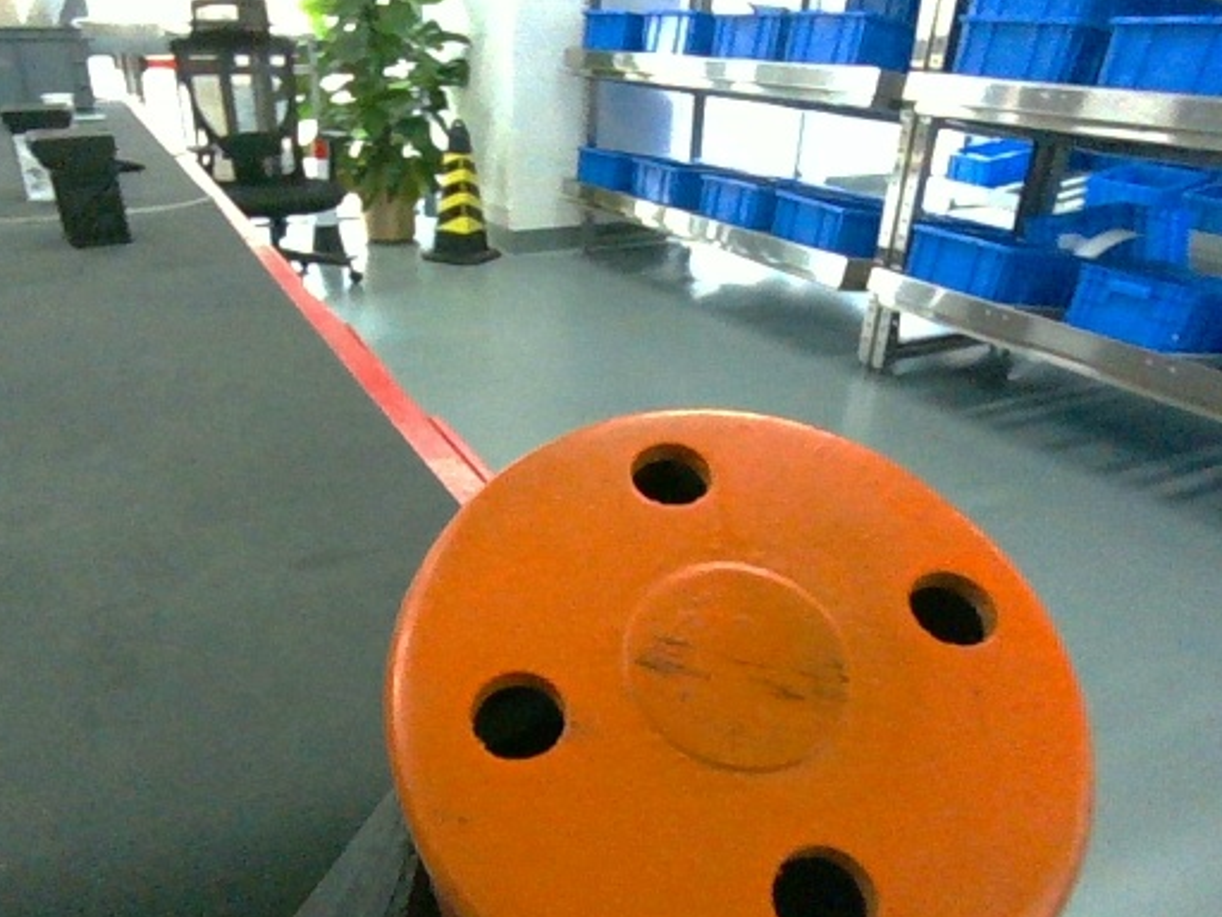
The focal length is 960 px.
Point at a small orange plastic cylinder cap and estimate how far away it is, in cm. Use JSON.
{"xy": [743, 741], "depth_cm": 6.3}
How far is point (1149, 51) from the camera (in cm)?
220.8
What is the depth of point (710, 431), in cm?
7.1
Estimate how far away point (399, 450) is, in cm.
71.0
